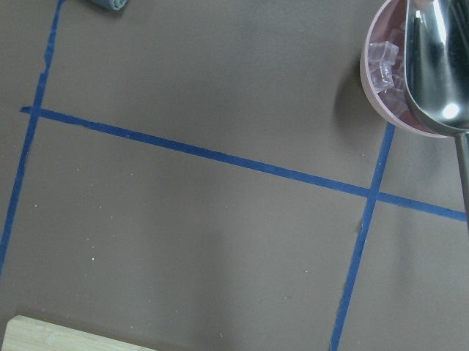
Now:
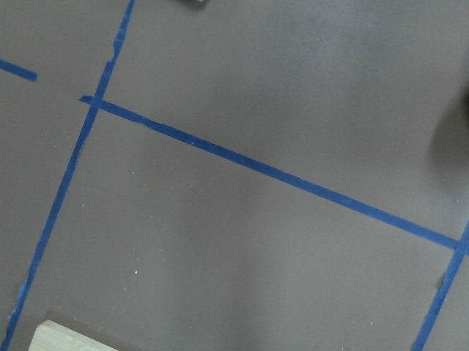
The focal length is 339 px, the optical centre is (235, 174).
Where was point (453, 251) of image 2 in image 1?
[366, 198]
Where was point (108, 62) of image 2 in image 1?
[41, 74]
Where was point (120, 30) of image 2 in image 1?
[49, 44]
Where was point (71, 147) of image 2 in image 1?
[18, 155]
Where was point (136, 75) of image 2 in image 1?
[69, 82]
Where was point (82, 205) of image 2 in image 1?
[35, 206]
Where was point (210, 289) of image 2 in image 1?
[162, 264]
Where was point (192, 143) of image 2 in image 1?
[128, 136]
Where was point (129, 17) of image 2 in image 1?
[55, 31]
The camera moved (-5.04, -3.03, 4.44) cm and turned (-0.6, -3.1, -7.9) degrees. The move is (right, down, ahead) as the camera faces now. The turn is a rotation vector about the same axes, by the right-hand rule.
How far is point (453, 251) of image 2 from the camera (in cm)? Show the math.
Match in image 1: (366, 198)
Lens distortion: small
Without the rotation = (366, 198) rotated by (0.6, 3.1, 7.9) degrees = (383, 214)
Shift in x = 383 - 453 = -70 px
Pixels from centre = 383 - 235 = 148 px
Depth = (focal length * move right - pixels from centre * move ahead) / shift = (339 * (-5.04) - 148 * 4.44) / (-70) = (-1708.56 - 657.12) / (-70) = -2365.68 / (-70) = 33.8 cm
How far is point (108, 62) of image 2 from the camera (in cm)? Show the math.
Match in image 1: (41, 74)
Lens distortion: small
Without the rotation = (41, 74) rotated by (0.6, 3.1, 7.9) degrees = (79, 49)
Shift in x = 79 - 108 = -29 px
Pixels from centre = 79 - 235 = -156 px
Depth = (focal length * move right - pixels from centre * move ahead) / shift = (339 * (-5.04) - (-156) * 4.44) / (-29) = (-1708.56 - (-692.64)) / (-29) = -1015.92 / (-29) = 35.0 cm
